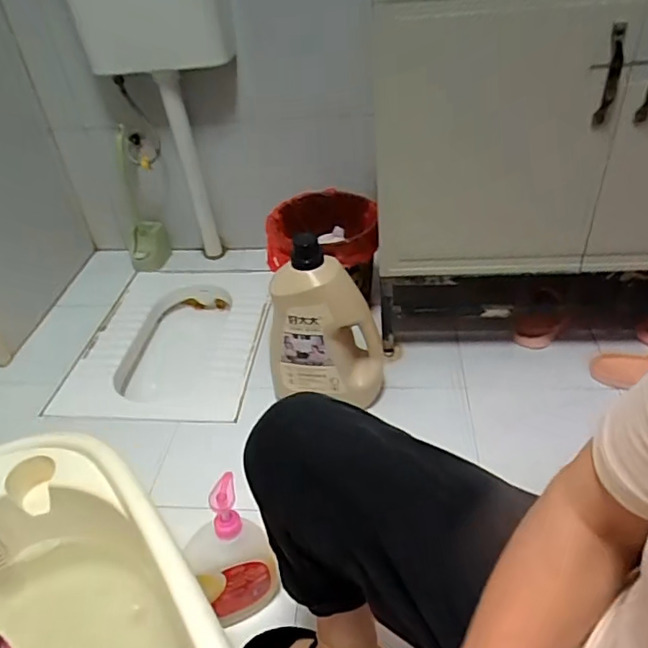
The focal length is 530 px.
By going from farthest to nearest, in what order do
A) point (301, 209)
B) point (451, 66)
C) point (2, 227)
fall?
point (2, 227), point (301, 209), point (451, 66)

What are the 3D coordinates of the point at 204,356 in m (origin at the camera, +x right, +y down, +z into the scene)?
(-0.353, 0.095, 1.552)

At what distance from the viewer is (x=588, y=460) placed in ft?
1.162

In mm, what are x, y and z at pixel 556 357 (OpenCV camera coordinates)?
(500, 72, 1133)

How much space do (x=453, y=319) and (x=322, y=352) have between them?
337 millimetres

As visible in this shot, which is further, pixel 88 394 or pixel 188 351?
pixel 188 351

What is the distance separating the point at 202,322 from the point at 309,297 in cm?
72.0

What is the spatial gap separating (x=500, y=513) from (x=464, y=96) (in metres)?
0.567

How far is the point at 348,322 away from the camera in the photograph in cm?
96.7

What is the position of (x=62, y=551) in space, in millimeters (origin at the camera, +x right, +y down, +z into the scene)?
(-401, 349, 803)

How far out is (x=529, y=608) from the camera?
341 millimetres

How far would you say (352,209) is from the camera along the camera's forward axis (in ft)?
4.139

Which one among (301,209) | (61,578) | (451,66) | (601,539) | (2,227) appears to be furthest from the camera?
(2,227)

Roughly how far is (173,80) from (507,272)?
820 millimetres

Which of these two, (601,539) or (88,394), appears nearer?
(601,539)

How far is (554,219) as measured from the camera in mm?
934

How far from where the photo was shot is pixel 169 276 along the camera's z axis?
150.4 centimetres

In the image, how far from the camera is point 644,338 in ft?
3.693

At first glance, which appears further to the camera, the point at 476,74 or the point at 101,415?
the point at 101,415

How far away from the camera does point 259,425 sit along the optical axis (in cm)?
49.4

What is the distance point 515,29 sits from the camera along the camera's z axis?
694 millimetres

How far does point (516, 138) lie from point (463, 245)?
22.0cm

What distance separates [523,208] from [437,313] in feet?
0.957
